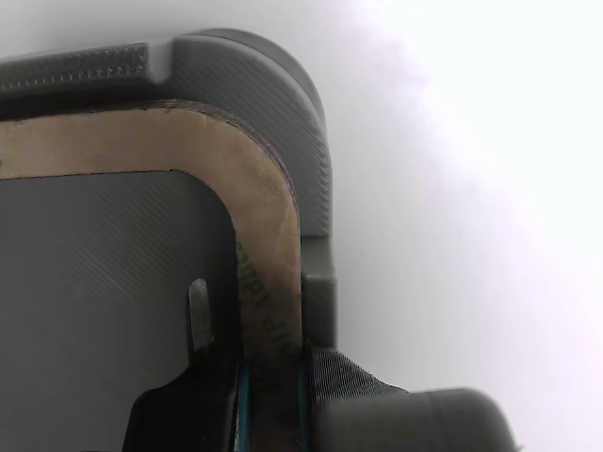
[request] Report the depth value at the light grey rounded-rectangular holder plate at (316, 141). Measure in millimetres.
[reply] 132
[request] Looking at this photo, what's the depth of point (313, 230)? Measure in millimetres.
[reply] 136
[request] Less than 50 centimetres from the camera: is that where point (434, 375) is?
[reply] yes
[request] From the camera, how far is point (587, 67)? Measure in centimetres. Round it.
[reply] 18
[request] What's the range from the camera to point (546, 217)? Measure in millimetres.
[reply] 193
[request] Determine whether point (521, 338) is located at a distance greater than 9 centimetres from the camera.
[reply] yes
